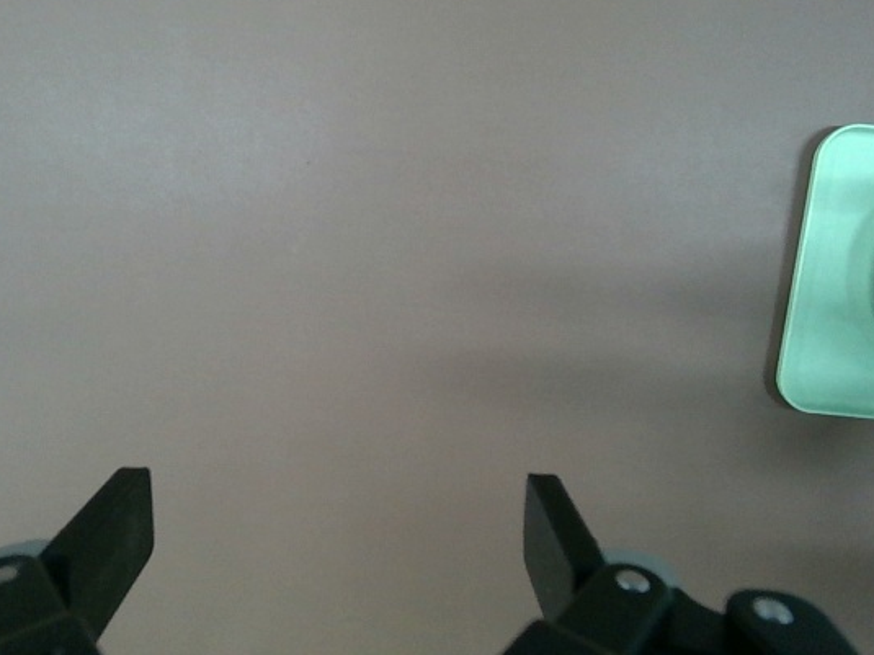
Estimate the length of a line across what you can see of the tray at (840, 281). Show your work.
Real span ≈ 26.5 cm
Opposite edges: (834, 129), (834, 415)
Apparent span = 415 - 129 = 286 px
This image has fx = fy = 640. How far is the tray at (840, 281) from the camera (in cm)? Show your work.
Distance from the camera = focal length * real span / apparent span = 640 * 26.5 / 286 = 59.3 cm
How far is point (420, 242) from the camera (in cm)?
58.2
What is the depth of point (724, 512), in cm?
60.6
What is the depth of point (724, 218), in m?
0.578
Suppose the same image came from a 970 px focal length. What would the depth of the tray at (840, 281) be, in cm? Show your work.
Distance from the camera = focal length * real span / apparent span = 970 * 26.5 / 286 = 89.9 cm
